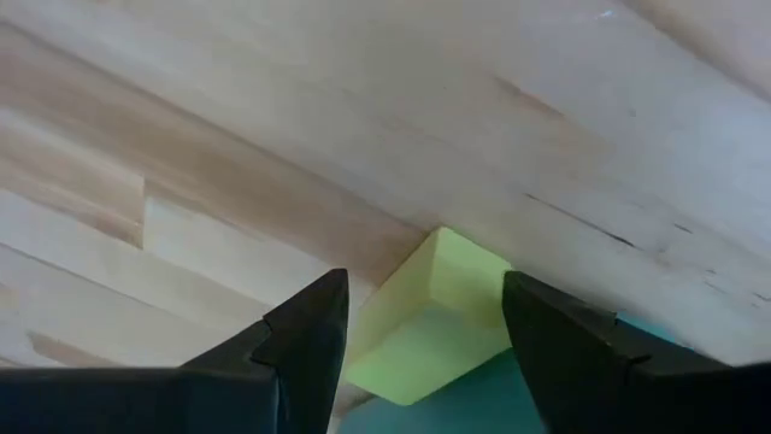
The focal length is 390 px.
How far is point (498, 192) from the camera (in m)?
0.110
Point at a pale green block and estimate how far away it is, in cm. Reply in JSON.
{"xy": [429, 332], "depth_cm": 11.2}
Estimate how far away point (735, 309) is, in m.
0.120
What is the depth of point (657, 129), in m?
0.090
